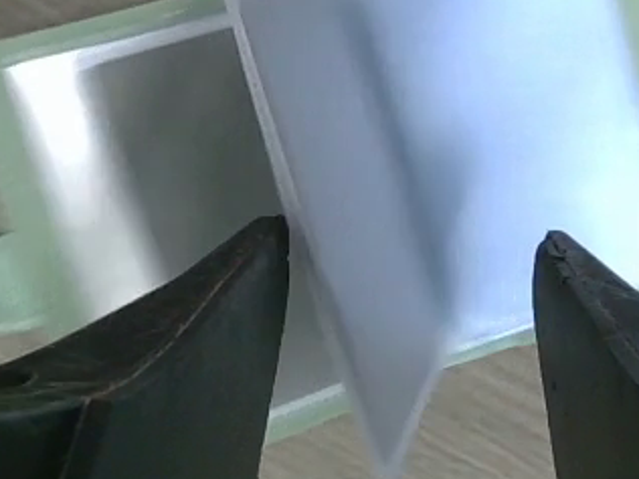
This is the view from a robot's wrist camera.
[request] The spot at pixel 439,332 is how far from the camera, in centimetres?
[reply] 19.8
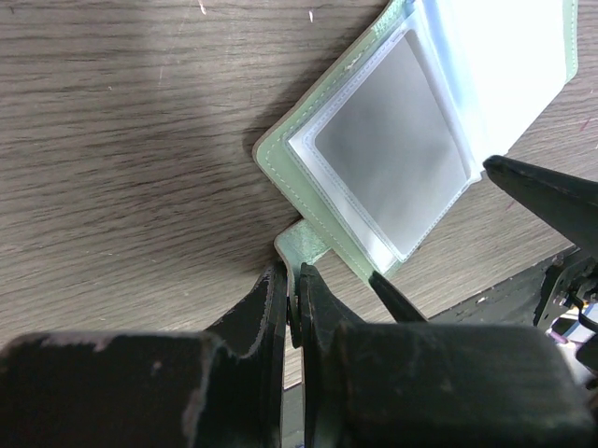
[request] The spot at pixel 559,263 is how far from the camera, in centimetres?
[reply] 31.3
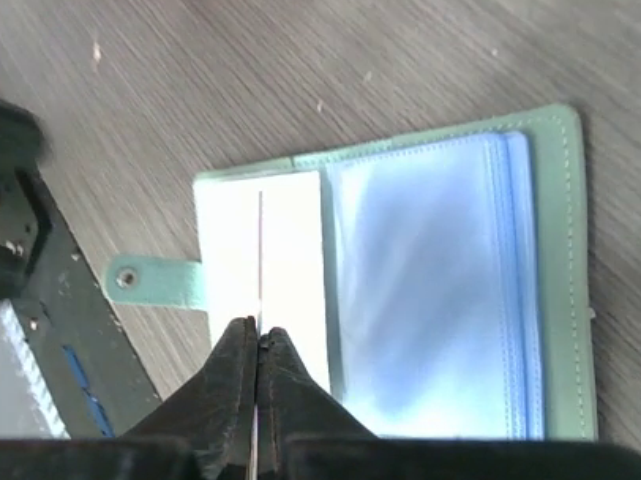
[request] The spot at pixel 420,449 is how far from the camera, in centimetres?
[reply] 3.4
